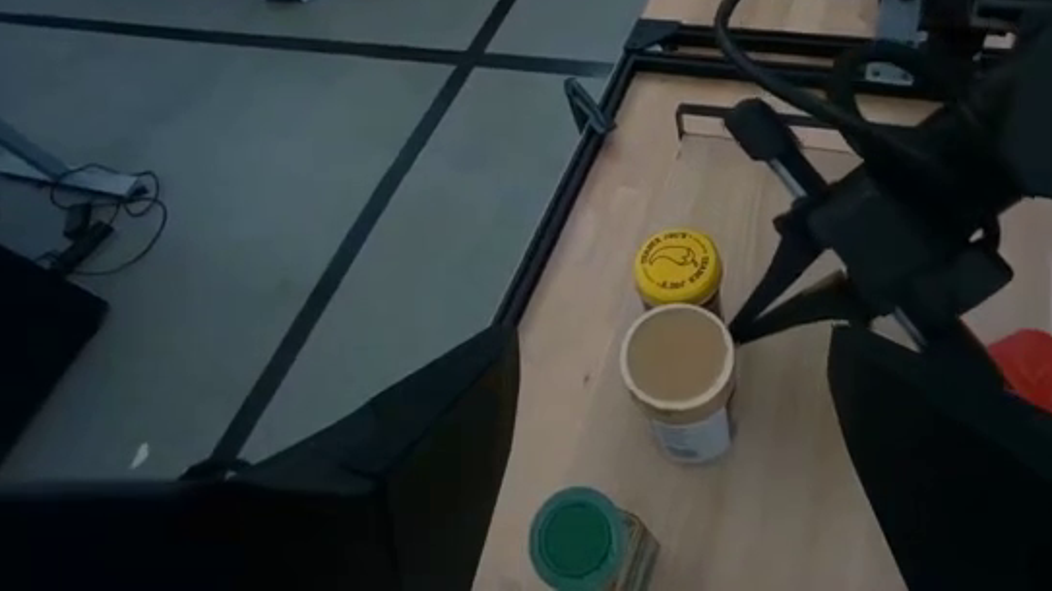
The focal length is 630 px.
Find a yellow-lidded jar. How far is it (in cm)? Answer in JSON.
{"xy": [679, 268], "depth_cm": 34.6}
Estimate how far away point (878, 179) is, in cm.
24.8
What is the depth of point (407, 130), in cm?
204.6
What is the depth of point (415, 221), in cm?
180.8
